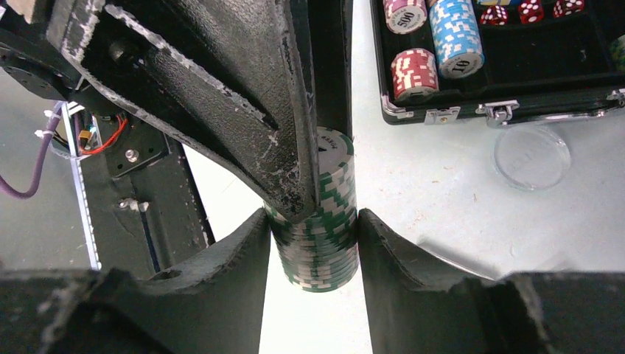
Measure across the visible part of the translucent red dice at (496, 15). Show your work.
Physical size ≈ 2.3 cm
Endpoints: (482, 15), (507, 15)
Apparent size = 507 - 482 = 25 px
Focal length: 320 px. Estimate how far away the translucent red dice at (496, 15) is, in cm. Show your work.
Depth = focal length × physical size / apparent size = 320 × 2.3 / 25 = 29.4 cm
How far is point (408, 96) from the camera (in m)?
0.283
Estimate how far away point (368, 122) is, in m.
0.329
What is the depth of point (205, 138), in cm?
9.8
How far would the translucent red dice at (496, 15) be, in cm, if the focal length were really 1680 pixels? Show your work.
Depth = focal length × physical size / apparent size = 1680 × 2.3 / 25 = 154.6 cm
